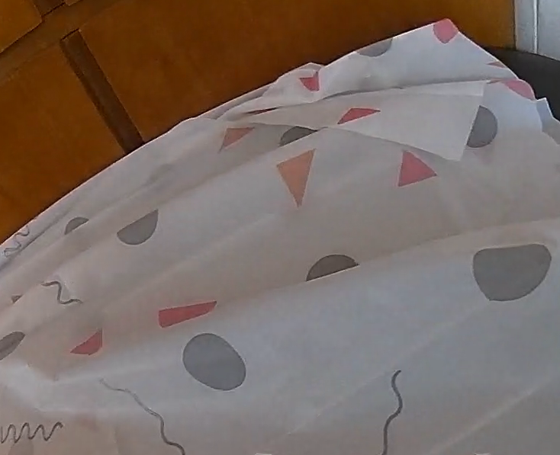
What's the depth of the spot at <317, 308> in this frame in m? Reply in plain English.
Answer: About 0.187 m from the camera.
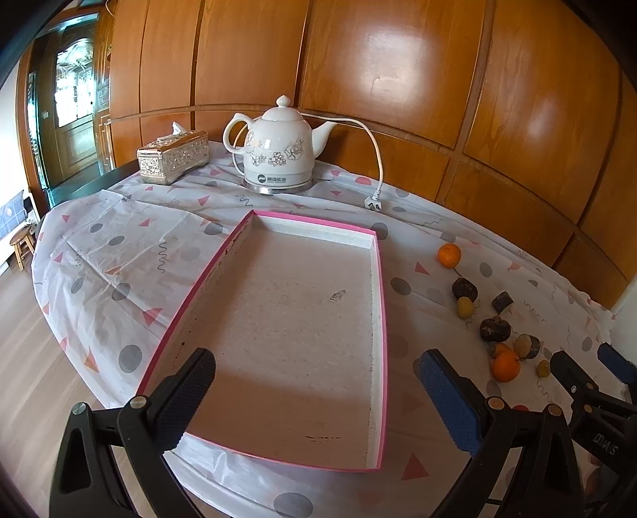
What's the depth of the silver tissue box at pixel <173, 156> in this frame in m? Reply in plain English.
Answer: About 0.448 m from the camera.
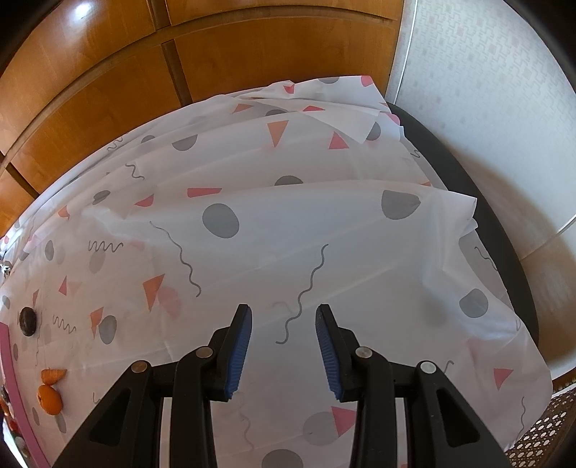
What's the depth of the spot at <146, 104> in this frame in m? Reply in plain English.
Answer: About 0.231 m from the camera.
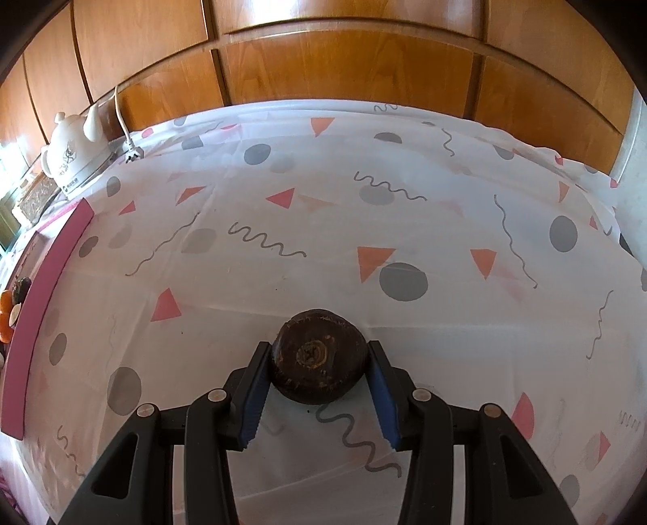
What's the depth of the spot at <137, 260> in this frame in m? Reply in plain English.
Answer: About 0.165 m from the camera.
